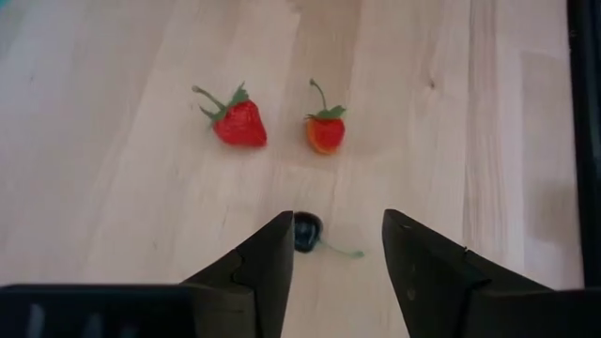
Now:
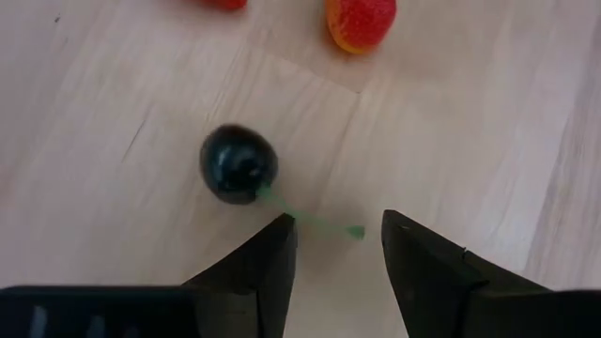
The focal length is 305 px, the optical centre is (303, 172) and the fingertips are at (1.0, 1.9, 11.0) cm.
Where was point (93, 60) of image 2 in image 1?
[197, 187]
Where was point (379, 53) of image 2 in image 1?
[342, 148]
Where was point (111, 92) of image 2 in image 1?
[207, 202]
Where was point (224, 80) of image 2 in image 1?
[262, 182]
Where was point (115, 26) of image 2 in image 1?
[204, 168]
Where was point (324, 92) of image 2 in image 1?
[316, 175]
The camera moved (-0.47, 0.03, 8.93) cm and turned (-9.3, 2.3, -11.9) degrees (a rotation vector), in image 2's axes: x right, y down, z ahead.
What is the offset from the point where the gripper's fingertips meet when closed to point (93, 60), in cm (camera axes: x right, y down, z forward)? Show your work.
Same point in image 1: (197, 187)
Lens distortion: small
Corrected for the turn = (197, 187) rotated by (9.3, -2.3, 11.9) degrees = (186, 113)
Parallax in x = 186 - 93 = 93 px
Pixels from centre = 186 - 303 = -117 px
Depth = (focal length * move right - pixels from centre * move ahead) / parallax = (305 * (-0.47) - (-117) * 8.93) / 93 = (-143.35 - (-1044.81)) / 93 = 901.46 / 93 = 9.7 cm
Right of the camera = (x - centre x) * depth / focal length = (93 - 303) * 9.7 / 305 = -6.7 cm
Down from the camera = (y - centre y) * depth / focal length = (60 - 172) * 9.7 / 305 = -3.6 cm
Offset = (right, down, depth) - fingertips = (-6.7, -3.6, 9.7) - (1.0, 1.9, 11.0) = (-7.7, -5.5, -1.3) cm
Between the fingers? no
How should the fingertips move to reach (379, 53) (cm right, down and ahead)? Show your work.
Same point in image 1: (342, 148)
Lens distortion: small
Corrected for the turn = (342, 148) rotated by (9.3, -2.3, 11.9) degrees = (340, 105)
Parallax in y = 105 - 53 = 52 px
Pixels from centre = 105 - 172 = -67 px
Depth = (focal length * move down - pixels from centre * move ahead) / parallax = (305 * 0.03 - (-67) * 8.93) / 52 = (9.15 - (-598.31)) / 52 = 607.46 / 52 = 11.7 cm
Right of the camera = (x - centre x) * depth / focal length = (379 - 303) * 11.7 / 305 = 2.9 cm
Down from the camera = (y - centre y) * depth / focal length = (53 - 172) * 11.7 / 305 = -4.6 cm
Offset = (right, down, depth) - fingertips = (2.9, -4.6, 11.7) - (1.0, 1.9, 11.0) = (1.9, -6.5, 0.7) cm
Between the fingers? no
